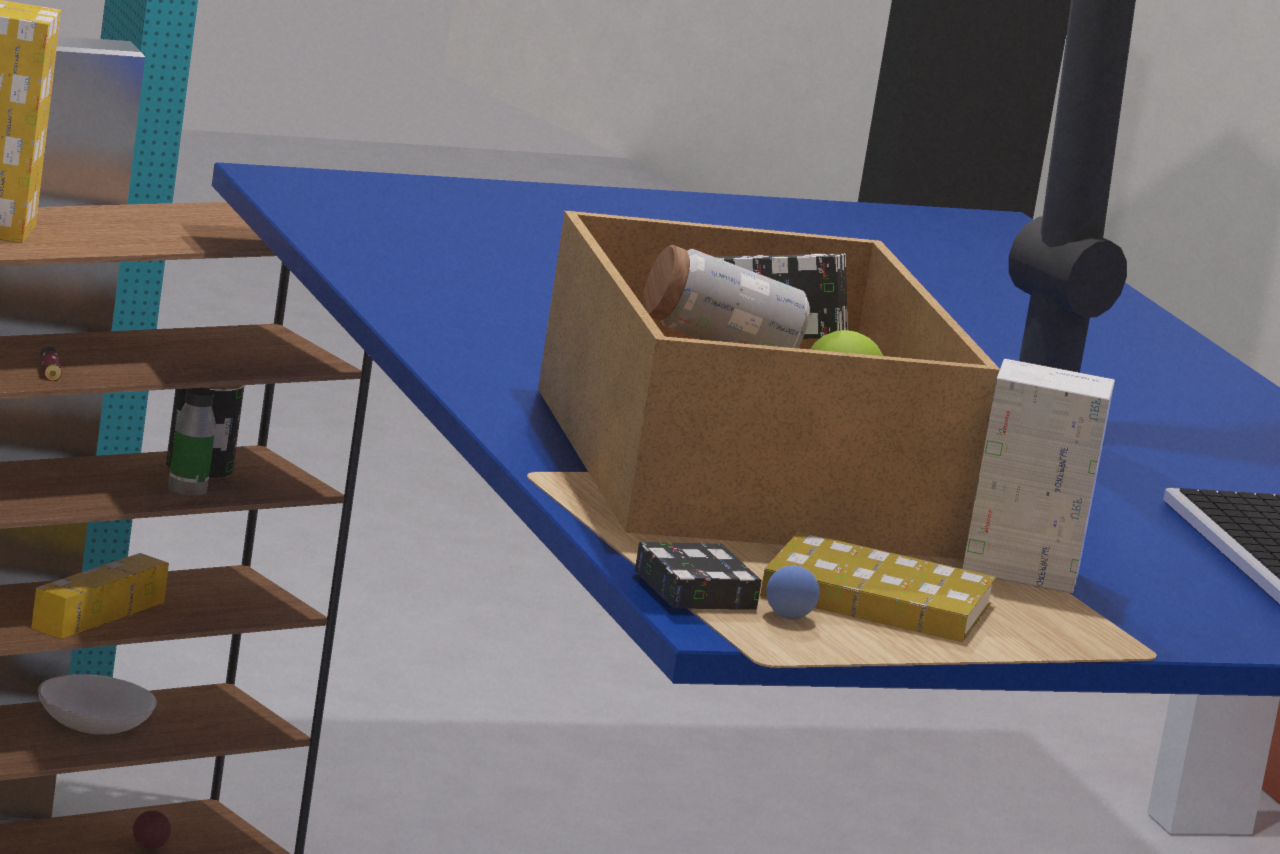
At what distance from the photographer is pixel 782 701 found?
5.956 meters

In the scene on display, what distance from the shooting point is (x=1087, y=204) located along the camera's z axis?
4.305 metres

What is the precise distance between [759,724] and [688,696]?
11.2 cm

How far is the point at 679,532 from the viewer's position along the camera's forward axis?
3895 mm

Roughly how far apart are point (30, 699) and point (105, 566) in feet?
0.719

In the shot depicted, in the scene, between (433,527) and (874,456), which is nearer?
(874,456)

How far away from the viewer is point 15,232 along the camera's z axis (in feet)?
15.686

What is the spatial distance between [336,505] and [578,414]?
94.30 inches

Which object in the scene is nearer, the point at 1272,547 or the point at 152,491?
the point at 1272,547

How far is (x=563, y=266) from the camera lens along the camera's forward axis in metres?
4.195

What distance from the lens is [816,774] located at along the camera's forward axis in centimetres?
571.9

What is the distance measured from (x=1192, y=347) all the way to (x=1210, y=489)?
512 millimetres

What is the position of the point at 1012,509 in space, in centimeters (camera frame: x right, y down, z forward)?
(31.3, 6.9, 389.9)

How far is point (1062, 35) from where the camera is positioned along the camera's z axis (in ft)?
20.612

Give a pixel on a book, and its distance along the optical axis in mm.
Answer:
(888, 586), 3777 mm

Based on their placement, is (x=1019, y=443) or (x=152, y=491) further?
(x=152, y=491)

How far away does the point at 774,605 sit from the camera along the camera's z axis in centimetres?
372.0

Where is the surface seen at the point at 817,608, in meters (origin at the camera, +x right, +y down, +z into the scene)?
(0.144, 0.147, 3.769)
